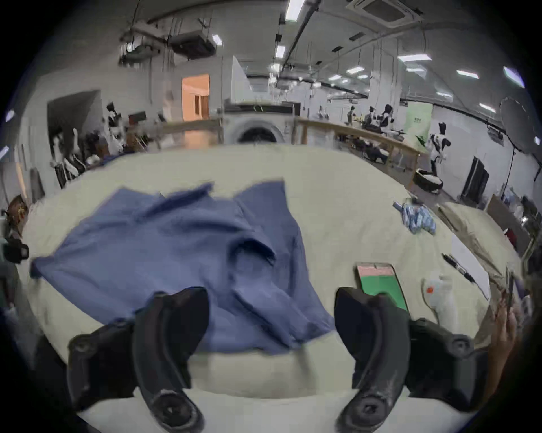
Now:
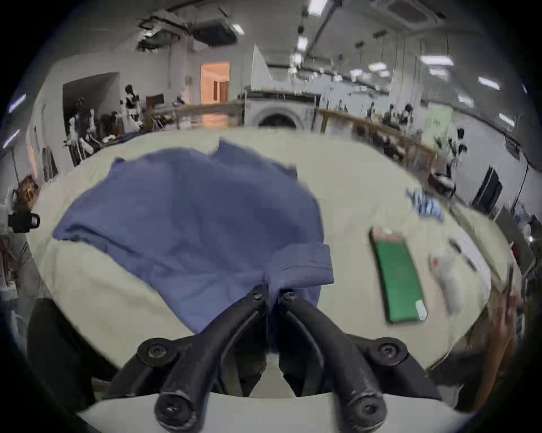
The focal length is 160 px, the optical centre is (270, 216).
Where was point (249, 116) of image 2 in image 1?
[228, 132]
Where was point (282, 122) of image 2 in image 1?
[262, 136]
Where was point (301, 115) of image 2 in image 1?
[281, 127]
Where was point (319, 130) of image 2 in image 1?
[299, 141]
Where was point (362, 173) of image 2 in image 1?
[346, 189]
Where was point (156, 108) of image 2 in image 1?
[139, 125]
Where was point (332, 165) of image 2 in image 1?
[314, 183]
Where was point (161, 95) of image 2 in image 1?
[143, 113]
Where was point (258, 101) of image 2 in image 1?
[237, 115]
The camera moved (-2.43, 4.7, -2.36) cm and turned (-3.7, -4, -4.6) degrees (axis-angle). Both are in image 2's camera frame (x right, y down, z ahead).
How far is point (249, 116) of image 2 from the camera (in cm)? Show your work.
Same point in image 1: (228, 132)
Lens distortion: too large to triangulate
Depth ≈ 120.9 cm
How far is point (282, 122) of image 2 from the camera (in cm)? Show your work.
Same point in image 1: (262, 136)
Lens distortion: too large to triangulate
Depth ≈ 125.3 cm
